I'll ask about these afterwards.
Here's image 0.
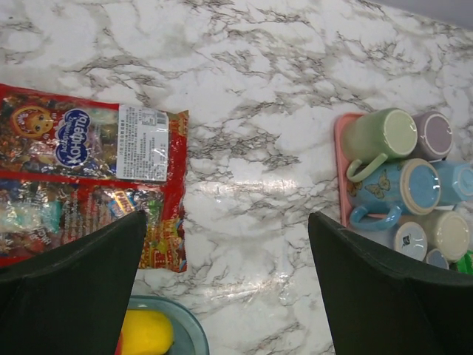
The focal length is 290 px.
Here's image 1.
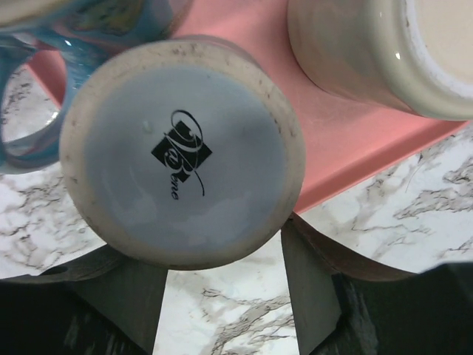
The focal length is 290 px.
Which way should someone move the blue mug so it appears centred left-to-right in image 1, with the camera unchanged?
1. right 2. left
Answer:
1. right
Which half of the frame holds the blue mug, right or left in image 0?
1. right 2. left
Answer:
1. right
